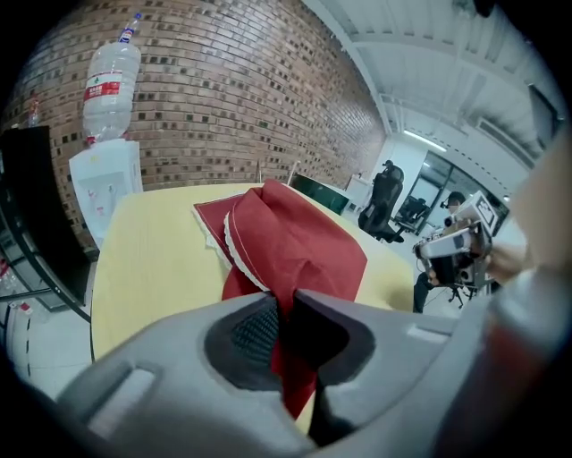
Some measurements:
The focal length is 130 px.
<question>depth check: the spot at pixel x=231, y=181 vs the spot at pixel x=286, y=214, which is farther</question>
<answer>the spot at pixel x=231, y=181</answer>
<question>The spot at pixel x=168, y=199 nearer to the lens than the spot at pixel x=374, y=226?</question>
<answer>yep</answer>
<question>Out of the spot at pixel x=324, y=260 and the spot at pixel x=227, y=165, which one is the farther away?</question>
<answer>the spot at pixel x=227, y=165</answer>
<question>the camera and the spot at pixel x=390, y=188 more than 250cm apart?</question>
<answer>nope</answer>
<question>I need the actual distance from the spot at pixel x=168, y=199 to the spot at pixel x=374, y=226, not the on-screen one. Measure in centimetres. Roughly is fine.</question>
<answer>172cm</answer>
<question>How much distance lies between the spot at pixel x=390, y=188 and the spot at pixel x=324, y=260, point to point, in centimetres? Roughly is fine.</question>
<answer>151cm</answer>
